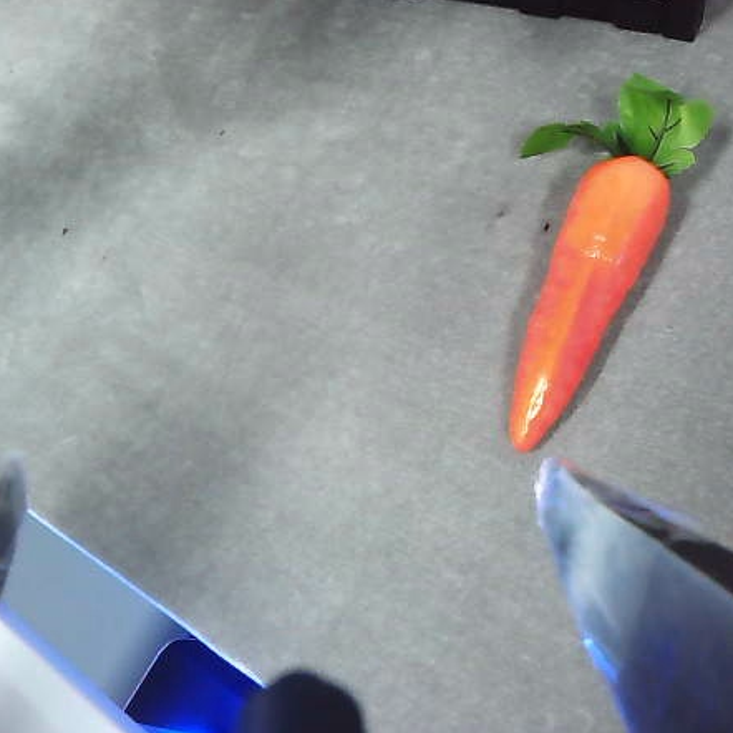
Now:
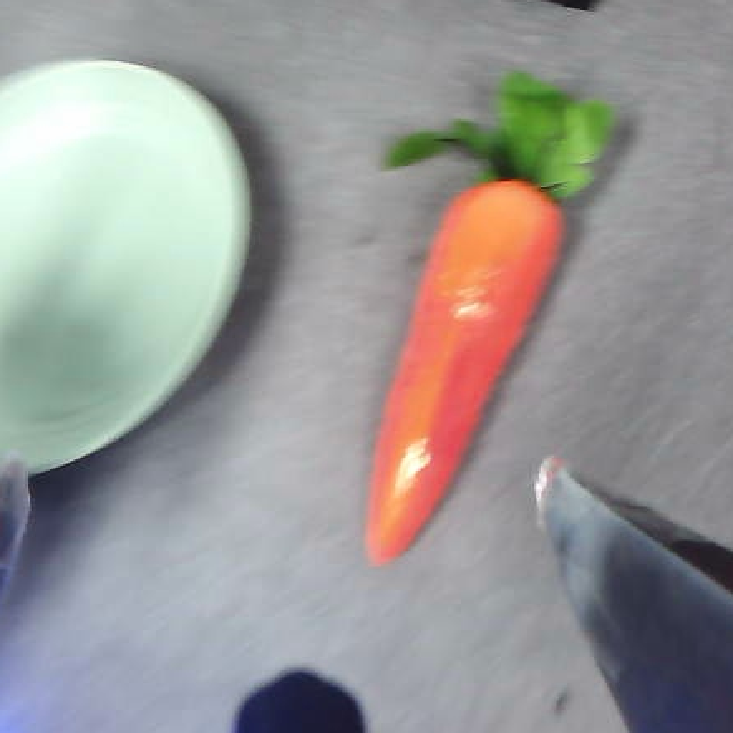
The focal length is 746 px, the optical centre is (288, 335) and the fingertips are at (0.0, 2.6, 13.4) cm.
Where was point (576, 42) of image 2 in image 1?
[679, 65]
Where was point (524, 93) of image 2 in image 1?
[643, 89]
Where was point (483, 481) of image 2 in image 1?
[606, 395]
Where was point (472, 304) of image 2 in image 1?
[598, 250]
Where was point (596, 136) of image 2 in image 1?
[700, 128]
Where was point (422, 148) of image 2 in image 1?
[551, 139]
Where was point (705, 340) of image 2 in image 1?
out of view
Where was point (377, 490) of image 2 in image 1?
[517, 396]
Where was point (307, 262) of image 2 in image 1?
[452, 230]
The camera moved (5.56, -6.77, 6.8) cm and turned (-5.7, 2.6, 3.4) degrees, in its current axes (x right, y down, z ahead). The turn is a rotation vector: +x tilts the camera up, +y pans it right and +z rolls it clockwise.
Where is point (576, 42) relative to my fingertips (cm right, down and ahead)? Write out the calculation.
In image 1: (679, 65)
Lens distortion: small
Without the rotation = (679, 65) rotated by (5.7, -2.6, -3.4) degrees = (634, -38)
Disparity in y = -38 - 42 = -80 px
Pixels from centre = -38 - 335 = -373 px
Depth = (focal length * move down - pixels from centre * move ahead) / disparity = (746 * (-6.77) - (-373) * 6.8) / (-80) = (-5050.42 - (-2536.4)) / (-80) = -2514.02 / (-80) = 31.4 cm
Right of the camera = (x - centre x) * depth / focal length = (576 - 288) * 31.4 / 746 = 12.1 cm
Down from the camera = (y - centre y) * depth / focal length = (42 - 335) * 31.4 / 746 = -12.3 cm
From the fingertips = (right, down, depth) - fingertips = (12.1, -12.3, 31.4) - (0.0, 2.6, 13.4) = (12.1, -14.9, 18.0) cm
Is that point where the fingertips would close? no
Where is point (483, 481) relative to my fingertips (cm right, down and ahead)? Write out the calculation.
In image 1: (606, 395)
Lens distortion: small
Without the rotation = (606, 395) rotated by (5.7, -2.6, -3.4) degrees = (567, 303)
Disparity in y = 303 - 481 = -178 px
Pixels from centre = 303 - 335 = -32 px
Depth = (focal length * move down - pixels from centre * move ahead) / disparity = (746 * (-6.77) - (-32) * 6.8) / (-178) = (-5050.42 - (-217.6)) / (-178) = -4832.82 / (-178) = 27.2 cm
Right of the camera = (x - centre x) * depth / focal length = (483 - 288) * 27.2 / 746 = 7.1 cm
Down from the camera = (y - centre y) * depth / focal length = (481 - 335) * 27.2 / 746 = 5.3 cm
From the fingertips = (right, down, depth) - fingertips = (7.1, 5.3, 27.2) - (0.0, 2.6, 13.4) = (7.1, 2.7, 13.8) cm
Is that point where the fingertips would close? no
